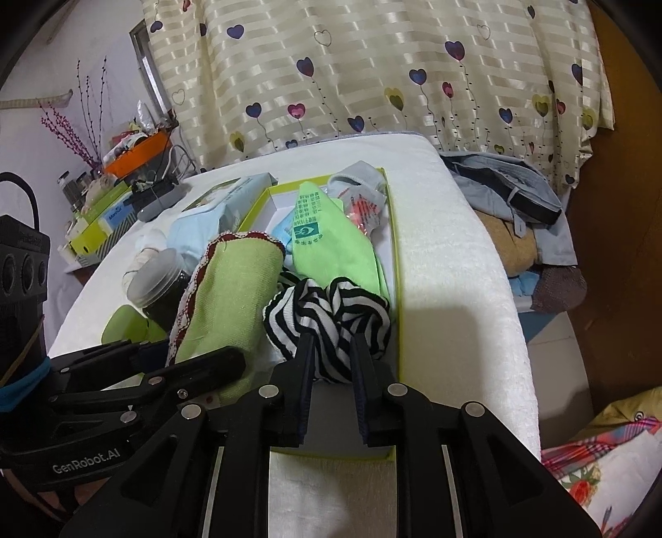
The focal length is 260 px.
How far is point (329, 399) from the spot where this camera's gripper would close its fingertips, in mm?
41

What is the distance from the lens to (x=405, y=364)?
0.150 m

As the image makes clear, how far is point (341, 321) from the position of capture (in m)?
0.132

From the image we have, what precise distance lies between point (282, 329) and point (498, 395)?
0.134 m

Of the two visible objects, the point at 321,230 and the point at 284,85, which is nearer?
the point at 321,230

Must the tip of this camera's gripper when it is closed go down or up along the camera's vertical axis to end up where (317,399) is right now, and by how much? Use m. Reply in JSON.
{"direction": "down", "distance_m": 0.040}

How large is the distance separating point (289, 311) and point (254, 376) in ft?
0.132

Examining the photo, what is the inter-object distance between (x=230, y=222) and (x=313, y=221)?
110 millimetres

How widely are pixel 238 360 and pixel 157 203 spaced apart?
56.8cm

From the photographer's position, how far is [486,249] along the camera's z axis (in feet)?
0.637

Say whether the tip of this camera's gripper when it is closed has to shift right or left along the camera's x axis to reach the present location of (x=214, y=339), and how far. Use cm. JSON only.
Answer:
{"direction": "left", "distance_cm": 6.2}

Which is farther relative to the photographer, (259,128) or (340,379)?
(259,128)

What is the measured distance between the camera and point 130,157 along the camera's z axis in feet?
2.023

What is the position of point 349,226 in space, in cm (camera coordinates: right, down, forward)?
(1.4, -3.6, 17.8)

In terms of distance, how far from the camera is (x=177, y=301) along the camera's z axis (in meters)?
0.201

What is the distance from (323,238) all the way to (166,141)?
3.163 feet

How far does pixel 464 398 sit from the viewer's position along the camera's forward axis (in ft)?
0.404

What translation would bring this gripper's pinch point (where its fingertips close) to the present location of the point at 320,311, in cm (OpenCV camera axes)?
(-0.6, -1.9, 0.1)

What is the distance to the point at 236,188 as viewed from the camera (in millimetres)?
270

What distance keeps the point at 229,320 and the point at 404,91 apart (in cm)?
70.5

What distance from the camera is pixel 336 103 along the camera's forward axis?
58.0cm

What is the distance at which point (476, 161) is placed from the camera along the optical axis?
50.3 cm

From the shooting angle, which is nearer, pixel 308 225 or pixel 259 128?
pixel 308 225

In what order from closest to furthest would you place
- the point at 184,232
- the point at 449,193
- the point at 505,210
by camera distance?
the point at 184,232 < the point at 449,193 < the point at 505,210

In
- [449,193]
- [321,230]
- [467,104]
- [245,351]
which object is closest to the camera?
[245,351]

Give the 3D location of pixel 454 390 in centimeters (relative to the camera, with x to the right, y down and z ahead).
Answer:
(7.5, 6.8, 12.8)

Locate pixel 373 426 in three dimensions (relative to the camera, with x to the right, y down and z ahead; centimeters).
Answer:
(1.3, 4.5, 6.6)
